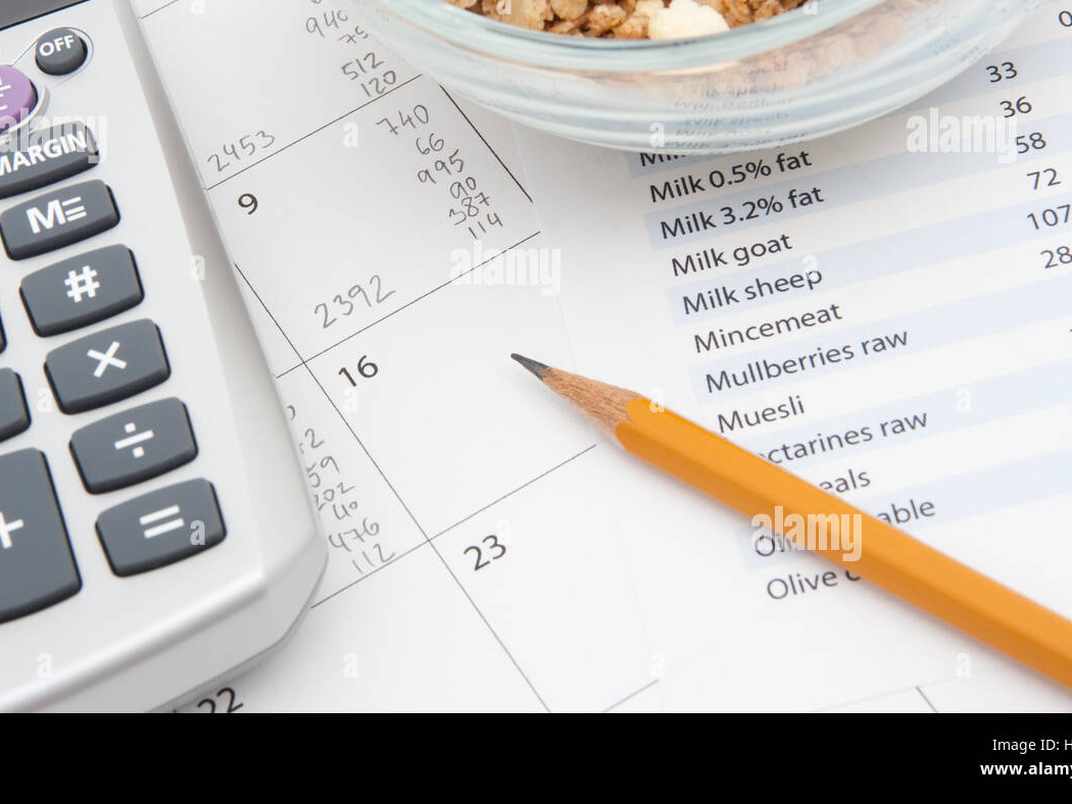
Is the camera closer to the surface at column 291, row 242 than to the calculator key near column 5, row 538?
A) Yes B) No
B
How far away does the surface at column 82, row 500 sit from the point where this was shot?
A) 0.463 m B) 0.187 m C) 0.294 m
B
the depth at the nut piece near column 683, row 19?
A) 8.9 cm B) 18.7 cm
B
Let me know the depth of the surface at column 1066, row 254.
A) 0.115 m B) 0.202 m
B
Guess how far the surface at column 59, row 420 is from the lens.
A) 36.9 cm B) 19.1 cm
B
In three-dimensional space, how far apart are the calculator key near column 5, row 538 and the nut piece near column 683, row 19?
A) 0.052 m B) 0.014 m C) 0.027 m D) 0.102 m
D
